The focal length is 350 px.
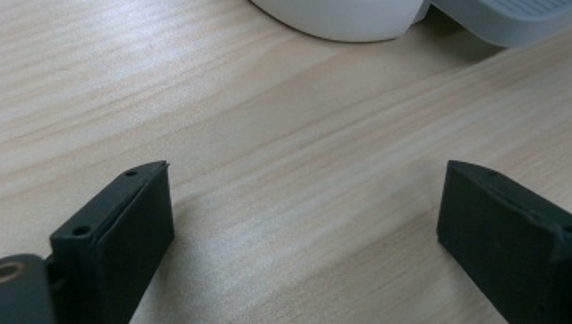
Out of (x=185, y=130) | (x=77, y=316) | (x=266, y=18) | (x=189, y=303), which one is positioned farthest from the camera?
(x=266, y=18)

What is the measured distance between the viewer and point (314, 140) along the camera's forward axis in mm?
125

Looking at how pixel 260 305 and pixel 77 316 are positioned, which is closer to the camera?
pixel 77 316

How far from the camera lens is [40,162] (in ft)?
0.38

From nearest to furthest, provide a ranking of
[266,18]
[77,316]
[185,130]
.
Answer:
[77,316], [185,130], [266,18]

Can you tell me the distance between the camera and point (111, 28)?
5.74 inches

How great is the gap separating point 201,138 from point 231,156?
0.01 metres

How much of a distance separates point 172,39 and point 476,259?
0.13m

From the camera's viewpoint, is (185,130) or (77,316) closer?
(77,316)

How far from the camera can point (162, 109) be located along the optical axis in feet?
0.42

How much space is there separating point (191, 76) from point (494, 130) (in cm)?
11.7

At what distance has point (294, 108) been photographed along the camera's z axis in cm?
13.1

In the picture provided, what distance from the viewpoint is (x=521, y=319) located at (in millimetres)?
71

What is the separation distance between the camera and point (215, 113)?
0.423 ft

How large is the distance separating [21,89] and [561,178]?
20.0cm

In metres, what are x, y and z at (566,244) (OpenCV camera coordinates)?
(0.049, 0.015, 0.062)

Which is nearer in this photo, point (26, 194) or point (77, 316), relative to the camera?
point (77, 316)

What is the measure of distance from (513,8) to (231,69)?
100mm

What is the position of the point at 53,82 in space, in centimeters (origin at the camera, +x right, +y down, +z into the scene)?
(-9.0, -3.1, 13.2)

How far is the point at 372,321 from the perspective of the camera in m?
0.10

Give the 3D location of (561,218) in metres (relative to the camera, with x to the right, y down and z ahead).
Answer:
(0.052, 0.011, 0.066)

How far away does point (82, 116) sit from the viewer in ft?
0.41
